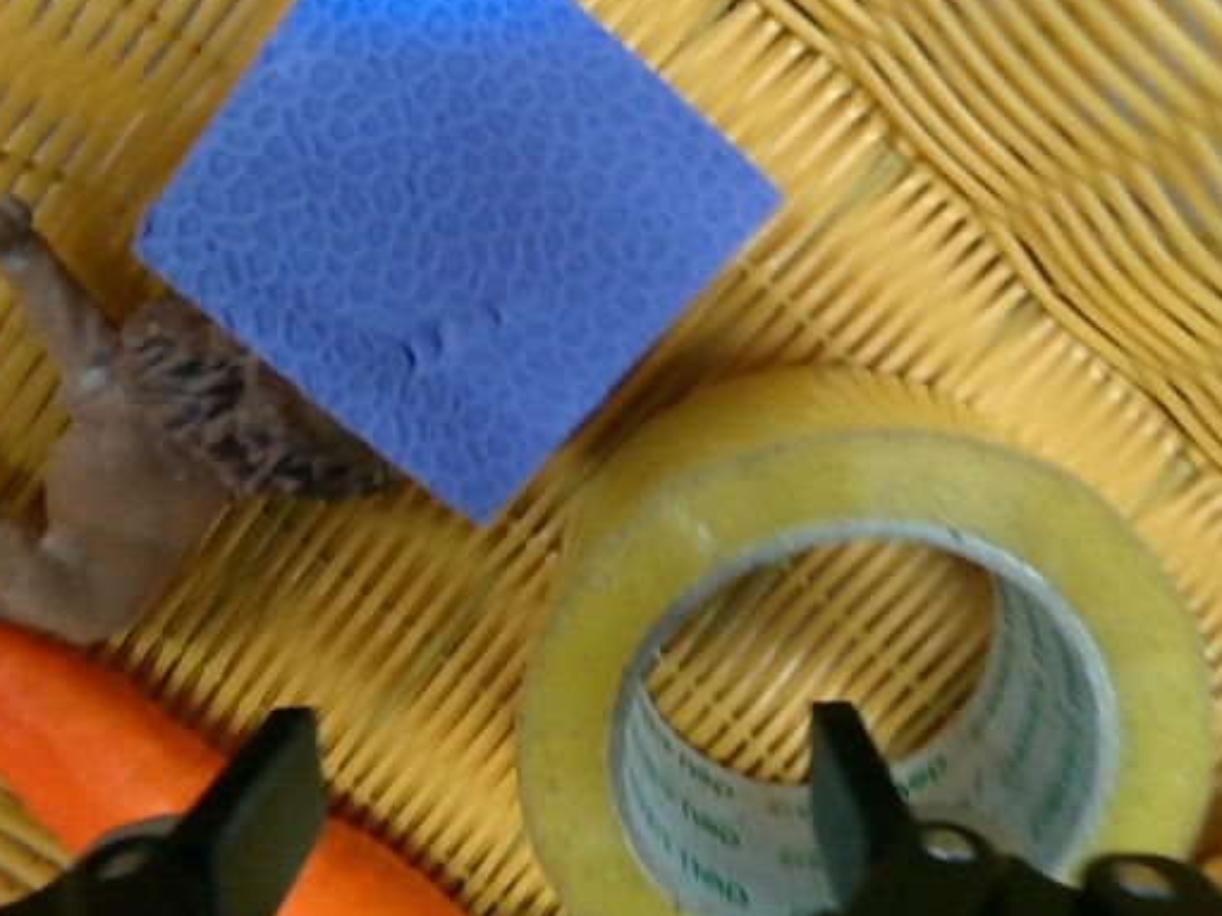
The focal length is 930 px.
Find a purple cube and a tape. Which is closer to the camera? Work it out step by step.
Purple cube: pixel (457, 218), depth ≈ 11.2 cm
Tape: pixel (862, 646), depth ≈ 19.3 cm
Comparison: 11.2 < 19.3
Closer to the camera: purple cube
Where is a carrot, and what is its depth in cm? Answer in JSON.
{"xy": [99, 766], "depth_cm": 17.5}
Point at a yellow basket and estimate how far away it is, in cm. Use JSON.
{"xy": [1055, 53], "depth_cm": 13.3}
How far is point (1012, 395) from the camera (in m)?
0.18
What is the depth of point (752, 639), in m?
0.19
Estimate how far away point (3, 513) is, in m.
0.17
